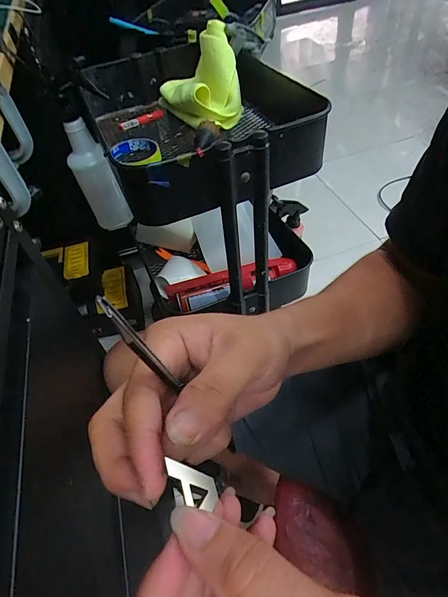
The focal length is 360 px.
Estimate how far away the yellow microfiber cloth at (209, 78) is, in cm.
63.7
